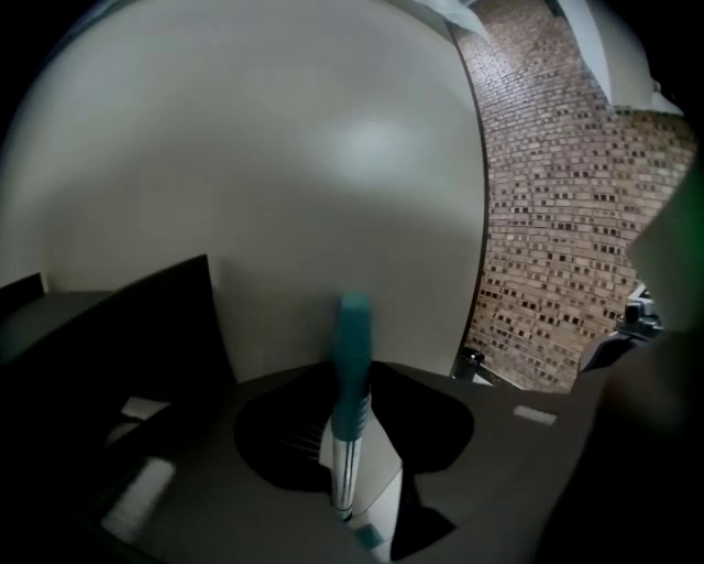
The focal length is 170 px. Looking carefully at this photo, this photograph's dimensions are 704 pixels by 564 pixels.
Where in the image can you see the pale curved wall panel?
(275, 165)

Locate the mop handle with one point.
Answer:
(353, 375)

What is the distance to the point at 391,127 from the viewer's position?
8.8 cm
